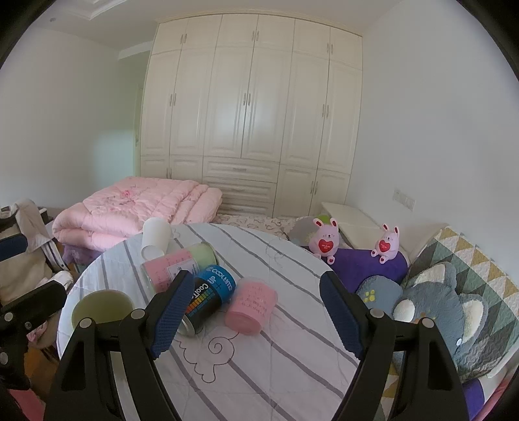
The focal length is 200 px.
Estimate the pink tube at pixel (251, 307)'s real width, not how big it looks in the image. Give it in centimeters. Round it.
6 centimeters
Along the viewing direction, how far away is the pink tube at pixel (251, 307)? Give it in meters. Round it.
0.25 meters
